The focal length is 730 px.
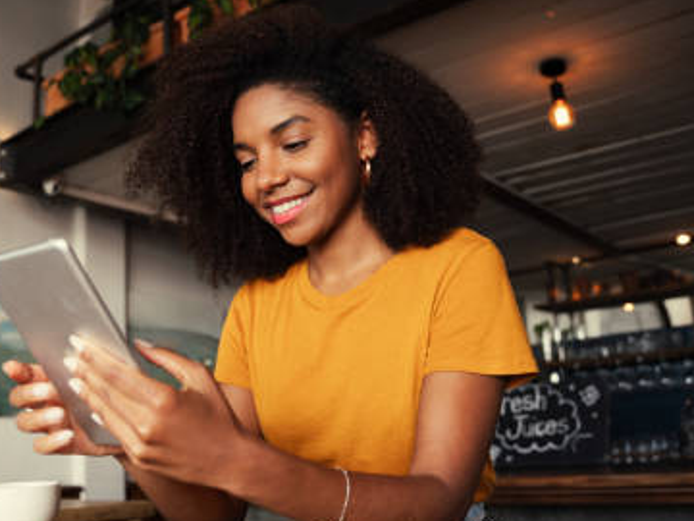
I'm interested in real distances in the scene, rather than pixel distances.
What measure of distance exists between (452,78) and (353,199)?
2413 millimetres

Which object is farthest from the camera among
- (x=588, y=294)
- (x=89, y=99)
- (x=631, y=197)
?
(x=588, y=294)

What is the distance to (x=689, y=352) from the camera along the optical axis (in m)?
4.31

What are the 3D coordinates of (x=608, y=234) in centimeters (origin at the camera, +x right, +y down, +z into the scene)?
(232, -23, 675)

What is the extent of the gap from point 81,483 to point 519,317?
4634 millimetres

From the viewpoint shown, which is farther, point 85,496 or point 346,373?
point 85,496

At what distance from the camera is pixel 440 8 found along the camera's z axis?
2998mm

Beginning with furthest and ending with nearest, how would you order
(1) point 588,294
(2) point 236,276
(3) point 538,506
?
(1) point 588,294 > (3) point 538,506 > (2) point 236,276

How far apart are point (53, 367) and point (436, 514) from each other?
580mm

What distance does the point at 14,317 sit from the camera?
0.98m

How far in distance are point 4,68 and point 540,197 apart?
4.04 metres

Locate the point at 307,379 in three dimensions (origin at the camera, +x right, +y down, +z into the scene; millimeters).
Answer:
(-77, 227, 1385)

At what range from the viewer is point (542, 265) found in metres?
7.57

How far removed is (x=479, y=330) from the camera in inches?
47.4

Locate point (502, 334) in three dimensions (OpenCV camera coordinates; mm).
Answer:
(248, 120, 1195)

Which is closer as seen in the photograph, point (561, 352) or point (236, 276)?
point (236, 276)

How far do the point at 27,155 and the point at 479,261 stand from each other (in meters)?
4.10

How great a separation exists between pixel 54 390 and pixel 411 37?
2656 mm

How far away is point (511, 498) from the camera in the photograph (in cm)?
239

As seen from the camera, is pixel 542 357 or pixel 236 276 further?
pixel 542 357

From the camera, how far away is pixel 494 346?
1.19 meters

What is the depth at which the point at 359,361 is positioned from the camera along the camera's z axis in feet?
4.41

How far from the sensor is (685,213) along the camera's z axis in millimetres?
6289
